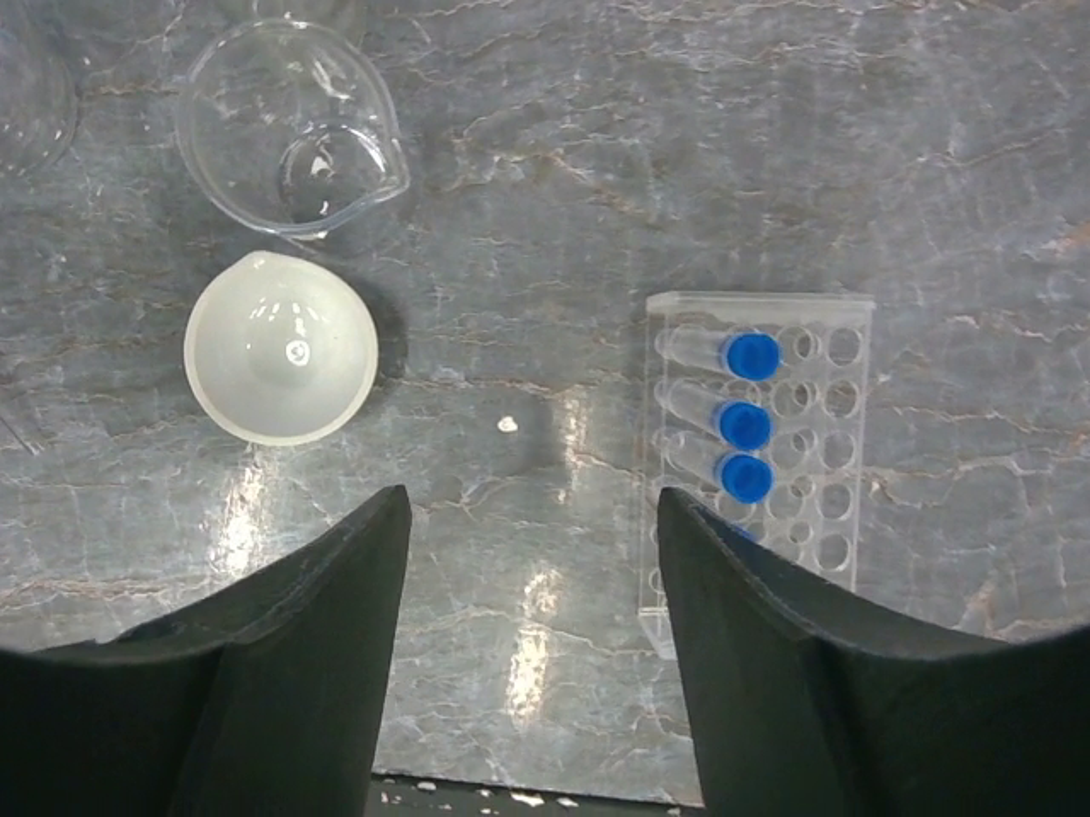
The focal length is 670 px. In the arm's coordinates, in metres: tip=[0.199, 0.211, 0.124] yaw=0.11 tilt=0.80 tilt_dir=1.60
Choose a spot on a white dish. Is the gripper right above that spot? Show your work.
White dish: at (281, 339)
Spot straight below the gripper: (513, 442)
Error right in the picture ≈ -0.083 m
Error up in the picture ≈ 0.041 m
Picture right, in the arm's axes = (cos(yaw), sin(yaw)) = (cos(0.11), sin(0.11)) = (0.994, 0.110)
Picture up, in the arm's axes = (-sin(yaw), cos(yaw)) = (-0.110, 0.994)
Move = error right · picture right + error up · picture up = -0.083 · (0.994, 0.110) + 0.041 · (-0.110, 0.994) = (-0.087, 0.032) m
Goal = tip + move = (0.199, 0.211) + (-0.087, 0.032) = (0.112, 0.243) m
Length of the move = √((-0.087)² + 0.032²) = 0.093 m
Lined up (within 0.02 m)? 0.093 ≥ 0.02, so no
